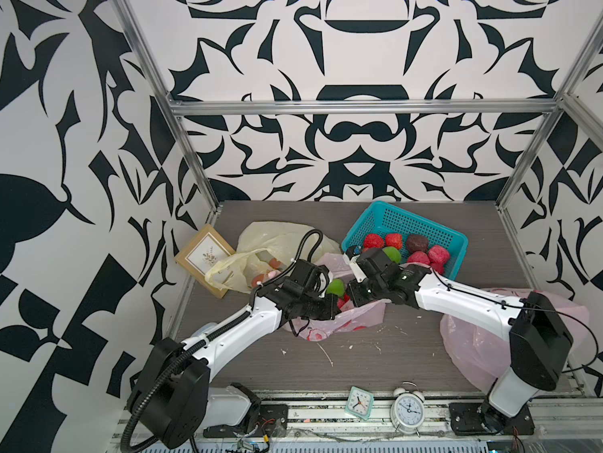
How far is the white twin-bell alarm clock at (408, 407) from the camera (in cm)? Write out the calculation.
True size ≈ 8.4 cm
Endpoints: (390, 403), (425, 411)
Size in the image = √((425 − 390)² + (411 − 403)²) = 36 px
Focal length ≈ 300 px
Depth = focal length × true size ÷ size in the image = 300 × 8.4 ÷ 36 = 70.0 cm
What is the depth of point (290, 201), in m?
1.244
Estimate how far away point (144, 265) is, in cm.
86.5
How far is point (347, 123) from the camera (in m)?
1.008
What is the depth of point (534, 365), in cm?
45.1
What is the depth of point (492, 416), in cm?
65.7
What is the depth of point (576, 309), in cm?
75.8
